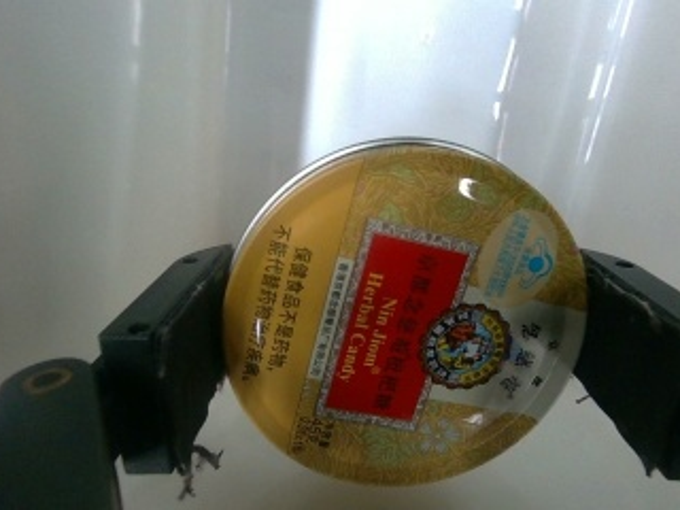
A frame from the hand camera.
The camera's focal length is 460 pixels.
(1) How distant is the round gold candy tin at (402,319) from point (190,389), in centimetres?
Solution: 3.8
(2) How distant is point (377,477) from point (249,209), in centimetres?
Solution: 13.4
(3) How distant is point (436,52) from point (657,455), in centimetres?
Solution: 15.8
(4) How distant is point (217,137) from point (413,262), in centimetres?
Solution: 13.6
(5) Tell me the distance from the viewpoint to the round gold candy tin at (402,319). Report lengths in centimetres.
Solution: 8.2
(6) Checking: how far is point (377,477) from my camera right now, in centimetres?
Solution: 9.0
